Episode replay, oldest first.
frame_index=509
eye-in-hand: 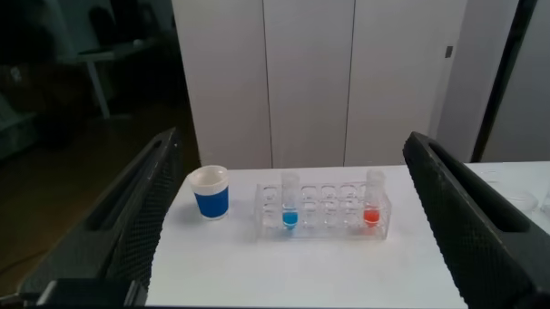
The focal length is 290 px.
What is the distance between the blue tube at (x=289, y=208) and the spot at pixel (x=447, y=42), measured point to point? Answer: about 0.97 m
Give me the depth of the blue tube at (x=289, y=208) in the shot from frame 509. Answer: about 0.53 m
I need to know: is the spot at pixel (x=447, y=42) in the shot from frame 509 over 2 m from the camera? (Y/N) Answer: N
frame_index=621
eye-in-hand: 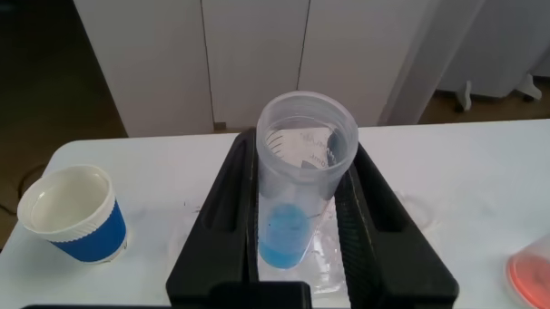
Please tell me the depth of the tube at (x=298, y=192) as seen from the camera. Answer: about 0.10 m
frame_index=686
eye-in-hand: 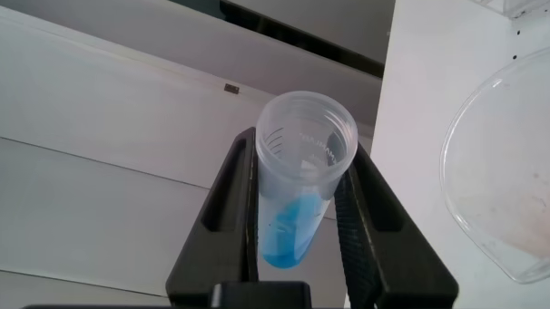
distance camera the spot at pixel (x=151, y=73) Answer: about 0.83 m
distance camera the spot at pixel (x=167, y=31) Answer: about 0.99 m
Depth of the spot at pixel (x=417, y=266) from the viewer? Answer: about 0.07 m
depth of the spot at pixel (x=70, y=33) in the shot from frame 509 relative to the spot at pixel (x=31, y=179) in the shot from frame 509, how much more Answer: about 1.02 m
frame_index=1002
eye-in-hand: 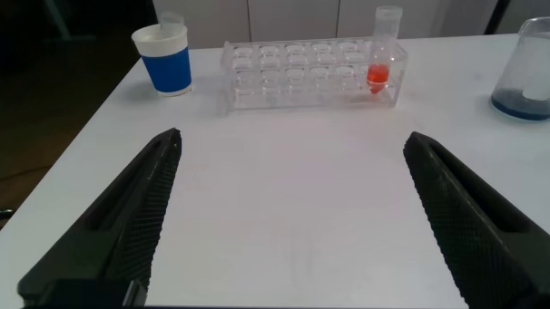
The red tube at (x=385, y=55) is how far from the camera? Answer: about 0.38 m
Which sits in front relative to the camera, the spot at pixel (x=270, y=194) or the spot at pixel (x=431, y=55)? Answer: the spot at pixel (x=270, y=194)
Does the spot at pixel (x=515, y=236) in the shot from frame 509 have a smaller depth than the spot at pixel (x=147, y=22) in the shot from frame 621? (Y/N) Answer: Y
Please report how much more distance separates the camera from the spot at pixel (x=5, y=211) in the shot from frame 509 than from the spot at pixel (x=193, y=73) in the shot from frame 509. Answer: about 0.72 m
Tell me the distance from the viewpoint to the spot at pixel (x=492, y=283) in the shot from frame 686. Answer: about 0.21 m
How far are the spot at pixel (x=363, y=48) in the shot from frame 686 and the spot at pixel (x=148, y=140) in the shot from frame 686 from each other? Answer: about 1.20 m
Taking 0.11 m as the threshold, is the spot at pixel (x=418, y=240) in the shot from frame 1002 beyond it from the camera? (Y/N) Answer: Y
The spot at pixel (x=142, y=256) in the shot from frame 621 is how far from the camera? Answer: about 0.32 m
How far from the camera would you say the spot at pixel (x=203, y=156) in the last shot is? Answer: about 0.34 m
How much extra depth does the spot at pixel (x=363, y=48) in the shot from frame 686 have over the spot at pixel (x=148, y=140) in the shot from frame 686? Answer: about 0.61 m
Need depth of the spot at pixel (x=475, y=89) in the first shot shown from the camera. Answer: about 1.30 m
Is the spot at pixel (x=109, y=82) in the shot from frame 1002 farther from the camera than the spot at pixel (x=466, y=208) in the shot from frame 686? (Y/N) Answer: Y
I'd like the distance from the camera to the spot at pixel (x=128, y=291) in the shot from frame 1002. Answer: about 0.06 m
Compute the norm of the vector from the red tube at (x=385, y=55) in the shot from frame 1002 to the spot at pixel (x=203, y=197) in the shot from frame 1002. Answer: about 0.29 m
